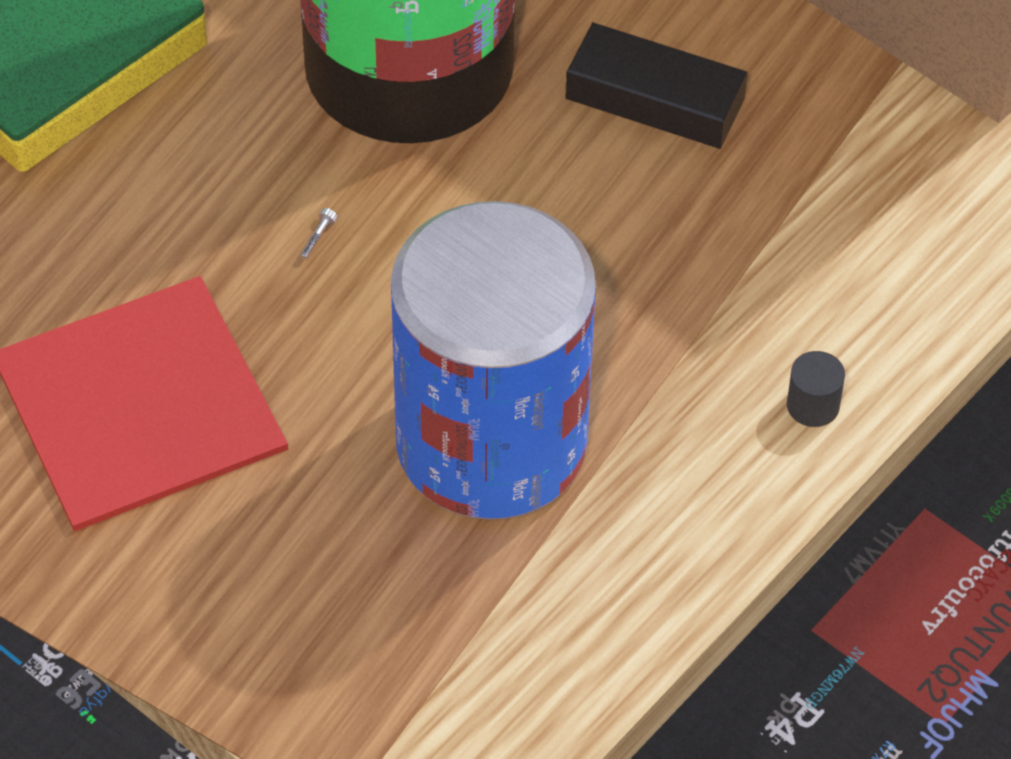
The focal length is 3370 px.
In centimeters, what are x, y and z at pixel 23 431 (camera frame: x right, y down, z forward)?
(-18.7, 2.0, 130.8)

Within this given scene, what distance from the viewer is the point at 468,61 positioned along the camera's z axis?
1359mm

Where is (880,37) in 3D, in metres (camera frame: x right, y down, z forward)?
(0.158, -0.144, 1.417)

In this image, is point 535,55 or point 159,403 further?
point 535,55

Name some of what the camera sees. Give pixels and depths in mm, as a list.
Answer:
- tile [139,402]: 1311 mm
- bolt [326,220]: 1361 mm

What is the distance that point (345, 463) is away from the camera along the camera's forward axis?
1.30 metres

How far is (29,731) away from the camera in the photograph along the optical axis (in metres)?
2.00

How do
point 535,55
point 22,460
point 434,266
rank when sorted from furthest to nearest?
1. point 535,55
2. point 22,460
3. point 434,266

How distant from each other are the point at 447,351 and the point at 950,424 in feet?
3.20

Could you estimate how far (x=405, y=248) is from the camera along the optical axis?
1.23 m

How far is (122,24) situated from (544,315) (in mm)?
281

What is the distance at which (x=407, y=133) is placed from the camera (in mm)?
1385

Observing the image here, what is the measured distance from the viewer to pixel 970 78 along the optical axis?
139.3 centimetres

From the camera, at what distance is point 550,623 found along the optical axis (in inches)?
49.70

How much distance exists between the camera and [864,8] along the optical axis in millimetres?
1412

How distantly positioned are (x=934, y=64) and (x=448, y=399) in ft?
0.99

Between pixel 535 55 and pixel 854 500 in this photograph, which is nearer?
pixel 854 500

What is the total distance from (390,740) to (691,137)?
0.30m
